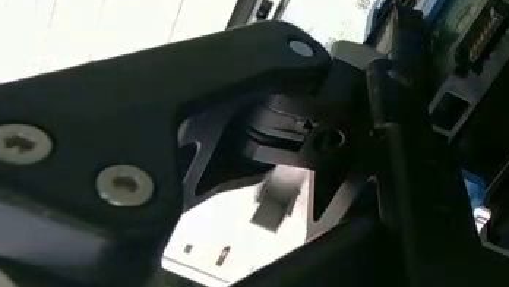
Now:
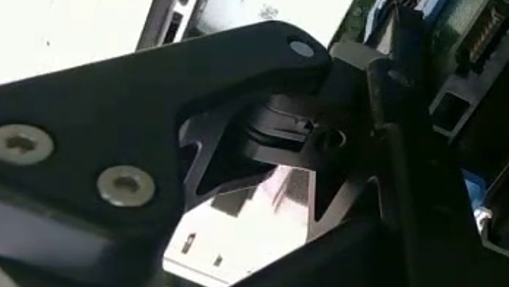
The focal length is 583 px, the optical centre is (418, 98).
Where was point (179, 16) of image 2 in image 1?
hidden
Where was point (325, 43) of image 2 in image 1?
hidden
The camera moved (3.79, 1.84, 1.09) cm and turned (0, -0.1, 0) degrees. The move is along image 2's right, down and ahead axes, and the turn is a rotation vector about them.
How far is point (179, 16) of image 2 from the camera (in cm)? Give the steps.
Match in image 1: hidden, so can't triangulate
Depth by eye: about 34.2 cm
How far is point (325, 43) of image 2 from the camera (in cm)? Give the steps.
Match in image 1: hidden, so can't triangulate
Depth by eye: about 35.8 cm
